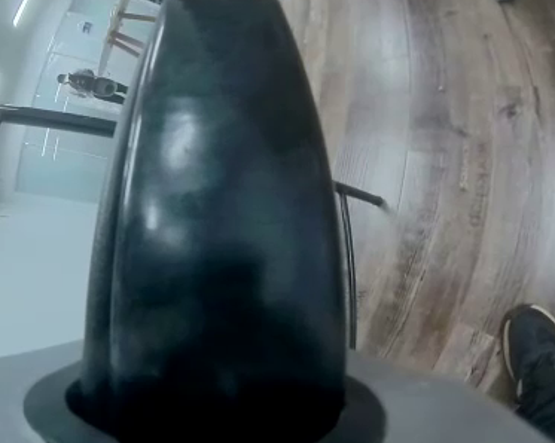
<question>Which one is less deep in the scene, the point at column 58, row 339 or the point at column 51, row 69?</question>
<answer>point at column 58, row 339</answer>
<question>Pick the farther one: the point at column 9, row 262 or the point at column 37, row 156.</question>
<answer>point at column 37, row 156</answer>
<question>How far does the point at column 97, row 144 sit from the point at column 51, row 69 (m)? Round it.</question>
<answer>1.9</answer>
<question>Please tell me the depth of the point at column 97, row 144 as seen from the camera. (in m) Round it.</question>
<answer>3.5</answer>
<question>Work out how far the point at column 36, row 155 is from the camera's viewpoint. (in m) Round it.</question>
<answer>2.6</answer>
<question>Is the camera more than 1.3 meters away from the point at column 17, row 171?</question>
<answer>Yes.</answer>
